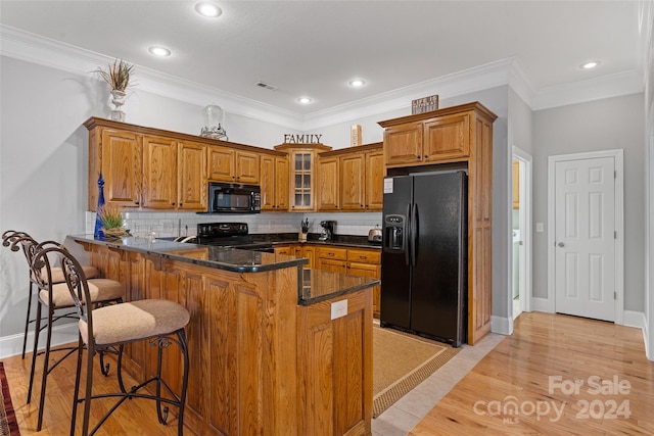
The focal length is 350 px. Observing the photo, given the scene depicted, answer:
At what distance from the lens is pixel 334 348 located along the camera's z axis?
1.79m

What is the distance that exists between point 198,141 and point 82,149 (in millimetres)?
1180

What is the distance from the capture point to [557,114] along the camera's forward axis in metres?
4.62

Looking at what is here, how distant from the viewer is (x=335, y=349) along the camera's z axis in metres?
1.80

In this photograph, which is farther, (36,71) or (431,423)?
(36,71)

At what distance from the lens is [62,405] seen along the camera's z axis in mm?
2391

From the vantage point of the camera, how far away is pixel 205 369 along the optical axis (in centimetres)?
194

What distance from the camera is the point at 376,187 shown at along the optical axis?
4.70 meters

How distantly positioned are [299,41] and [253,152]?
1.86m

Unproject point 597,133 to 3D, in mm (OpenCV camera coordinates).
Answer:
(3338, -1047, 4367)

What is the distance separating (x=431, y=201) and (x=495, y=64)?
5.60 ft

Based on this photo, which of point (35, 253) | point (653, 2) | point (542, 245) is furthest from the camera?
point (542, 245)

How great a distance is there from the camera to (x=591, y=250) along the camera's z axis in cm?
442

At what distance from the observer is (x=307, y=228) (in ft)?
18.9

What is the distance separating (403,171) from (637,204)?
274 cm

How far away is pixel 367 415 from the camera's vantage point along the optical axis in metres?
2.00

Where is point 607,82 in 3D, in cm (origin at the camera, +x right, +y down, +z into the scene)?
(336, -163, 424)

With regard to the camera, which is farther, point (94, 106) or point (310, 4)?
point (94, 106)

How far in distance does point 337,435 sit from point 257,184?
12.0 ft

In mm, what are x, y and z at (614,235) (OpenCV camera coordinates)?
(3460, 209, 4254)

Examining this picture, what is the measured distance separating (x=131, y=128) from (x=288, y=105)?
7.77 ft

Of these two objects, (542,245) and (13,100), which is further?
(542,245)

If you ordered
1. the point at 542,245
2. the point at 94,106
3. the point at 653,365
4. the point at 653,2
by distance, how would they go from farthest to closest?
the point at 542,245 > the point at 94,106 > the point at 653,365 > the point at 653,2
